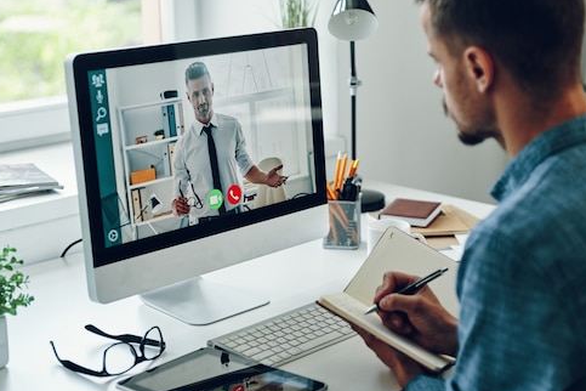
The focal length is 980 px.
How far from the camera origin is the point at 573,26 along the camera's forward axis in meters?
1.14

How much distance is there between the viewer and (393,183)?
270 cm

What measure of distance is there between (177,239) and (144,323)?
16 centimetres

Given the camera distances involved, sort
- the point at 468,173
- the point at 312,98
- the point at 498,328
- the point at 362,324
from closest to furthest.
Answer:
the point at 498,328
the point at 362,324
the point at 312,98
the point at 468,173

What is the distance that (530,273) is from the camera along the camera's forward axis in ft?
3.45

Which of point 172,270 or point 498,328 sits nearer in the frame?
point 498,328

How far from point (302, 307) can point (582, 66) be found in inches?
64.7

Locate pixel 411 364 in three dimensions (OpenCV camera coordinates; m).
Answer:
(0.17, 0.24, 1.40)

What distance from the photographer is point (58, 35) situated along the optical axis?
2479 millimetres

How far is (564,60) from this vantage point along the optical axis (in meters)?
1.15

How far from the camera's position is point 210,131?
1627 millimetres

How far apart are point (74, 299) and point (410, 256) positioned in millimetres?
610

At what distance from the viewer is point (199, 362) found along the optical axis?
4.79 ft

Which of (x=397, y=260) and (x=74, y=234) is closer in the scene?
(x=397, y=260)

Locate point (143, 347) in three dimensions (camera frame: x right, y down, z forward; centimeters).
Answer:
(-23, 23, 150)

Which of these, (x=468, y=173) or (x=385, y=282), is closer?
(x=385, y=282)

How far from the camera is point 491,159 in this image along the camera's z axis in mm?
2907

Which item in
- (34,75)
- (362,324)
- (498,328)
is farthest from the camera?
(34,75)

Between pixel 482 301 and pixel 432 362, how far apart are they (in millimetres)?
309

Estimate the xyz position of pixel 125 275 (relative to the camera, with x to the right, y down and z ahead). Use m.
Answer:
(-0.26, 0.12, 1.54)

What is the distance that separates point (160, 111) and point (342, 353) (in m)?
0.48

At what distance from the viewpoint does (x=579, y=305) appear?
1.06 metres

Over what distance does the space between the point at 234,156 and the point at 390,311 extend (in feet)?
1.37
